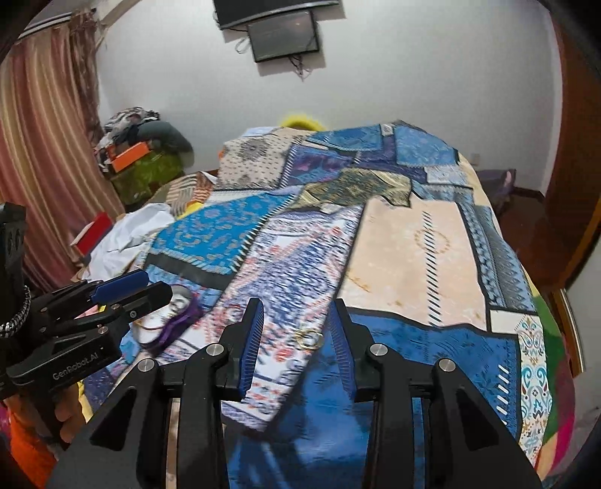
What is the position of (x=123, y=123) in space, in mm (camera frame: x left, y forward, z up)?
(1239, 1167, 914)

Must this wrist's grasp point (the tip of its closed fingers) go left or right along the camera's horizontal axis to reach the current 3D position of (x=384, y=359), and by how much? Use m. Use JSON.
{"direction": "right", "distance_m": 0.031}

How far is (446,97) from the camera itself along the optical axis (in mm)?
965

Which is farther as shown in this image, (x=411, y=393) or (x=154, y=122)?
(x=154, y=122)

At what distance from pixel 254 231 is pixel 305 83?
1.254 m

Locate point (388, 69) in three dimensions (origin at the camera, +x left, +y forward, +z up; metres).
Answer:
(-0.555, 0.966, 1.045)

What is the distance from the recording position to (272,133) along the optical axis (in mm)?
722

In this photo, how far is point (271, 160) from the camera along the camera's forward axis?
641 millimetres

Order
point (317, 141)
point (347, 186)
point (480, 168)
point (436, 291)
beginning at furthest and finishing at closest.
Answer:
1. point (480, 168)
2. point (317, 141)
3. point (347, 186)
4. point (436, 291)

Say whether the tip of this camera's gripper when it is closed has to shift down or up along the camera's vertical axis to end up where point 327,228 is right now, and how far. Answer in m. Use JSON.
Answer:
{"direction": "up", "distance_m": 0.062}

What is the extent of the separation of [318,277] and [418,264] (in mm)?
124

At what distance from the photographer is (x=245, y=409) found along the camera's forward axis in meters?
0.134

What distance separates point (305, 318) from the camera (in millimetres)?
206

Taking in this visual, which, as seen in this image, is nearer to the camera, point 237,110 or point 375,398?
point 375,398

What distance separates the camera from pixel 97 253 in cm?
69.7

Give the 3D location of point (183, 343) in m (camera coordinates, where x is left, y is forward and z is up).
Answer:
(0.111, 0.204, -0.096)

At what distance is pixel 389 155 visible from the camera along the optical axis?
23.94 inches

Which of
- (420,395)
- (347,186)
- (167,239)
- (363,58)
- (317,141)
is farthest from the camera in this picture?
(363,58)

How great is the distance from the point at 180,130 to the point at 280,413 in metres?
1.921

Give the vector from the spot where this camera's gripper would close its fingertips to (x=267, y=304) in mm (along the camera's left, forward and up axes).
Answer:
(27, 97, -18)

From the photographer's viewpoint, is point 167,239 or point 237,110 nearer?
point 167,239

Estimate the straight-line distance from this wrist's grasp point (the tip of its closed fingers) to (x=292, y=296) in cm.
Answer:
9.7

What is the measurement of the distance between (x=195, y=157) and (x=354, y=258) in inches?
70.70

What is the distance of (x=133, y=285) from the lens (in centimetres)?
16.6

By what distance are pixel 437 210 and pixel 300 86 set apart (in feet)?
4.178

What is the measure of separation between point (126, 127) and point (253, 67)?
98.1 centimetres

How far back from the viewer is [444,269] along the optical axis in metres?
0.235
